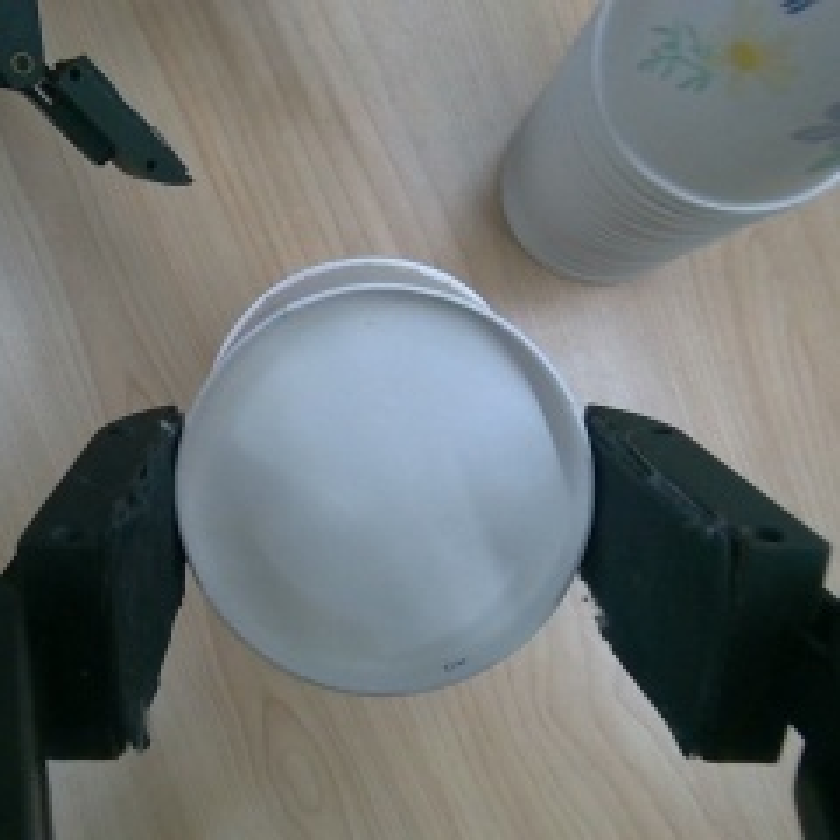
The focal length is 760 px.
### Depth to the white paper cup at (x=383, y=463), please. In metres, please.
Depth: 0.09m.

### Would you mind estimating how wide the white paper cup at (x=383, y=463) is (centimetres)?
Around 5cm, I'd say.

